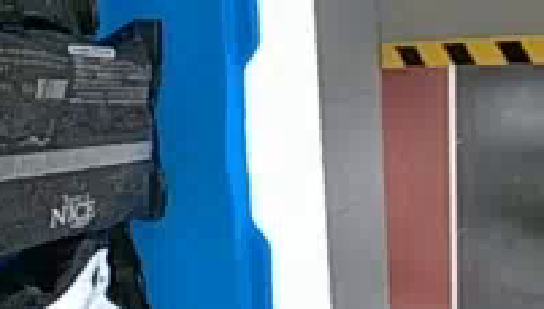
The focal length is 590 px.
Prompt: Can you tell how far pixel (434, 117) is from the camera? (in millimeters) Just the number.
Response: 3056

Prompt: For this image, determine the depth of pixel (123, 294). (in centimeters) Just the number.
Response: 26.9

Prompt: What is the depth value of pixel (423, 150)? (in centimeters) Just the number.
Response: 292.7

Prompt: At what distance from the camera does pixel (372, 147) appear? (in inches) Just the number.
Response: 91.0

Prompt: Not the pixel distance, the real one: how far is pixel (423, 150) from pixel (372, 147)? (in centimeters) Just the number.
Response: 71.1

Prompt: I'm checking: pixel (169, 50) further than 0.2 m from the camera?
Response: Yes.

